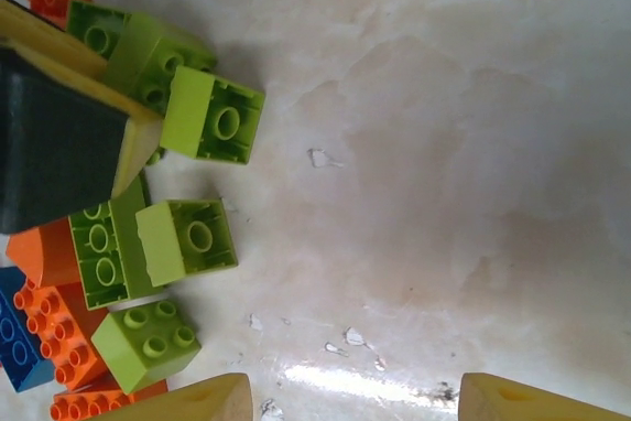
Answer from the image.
Looking at the blue brick @ (28, 369) and the small lime brick @ (211, 120), the one closer to the robot's fingers is the small lime brick.
The jaws are nearer to one of the studded orange brick @ (60, 319) and the green brick @ (184, 234), namely the green brick.
